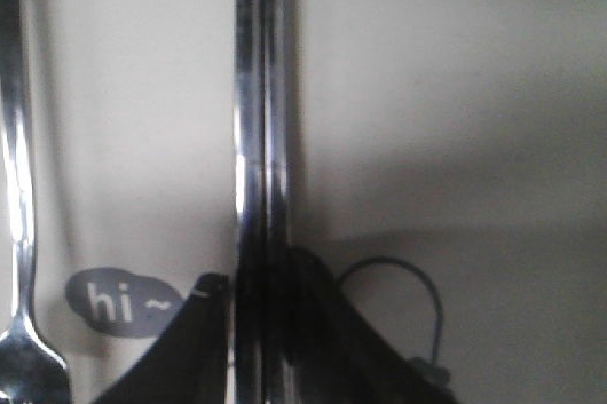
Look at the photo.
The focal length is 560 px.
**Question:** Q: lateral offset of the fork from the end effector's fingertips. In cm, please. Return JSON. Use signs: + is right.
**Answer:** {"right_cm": -5.7}

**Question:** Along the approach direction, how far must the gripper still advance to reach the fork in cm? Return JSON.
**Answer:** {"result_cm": 0.8}

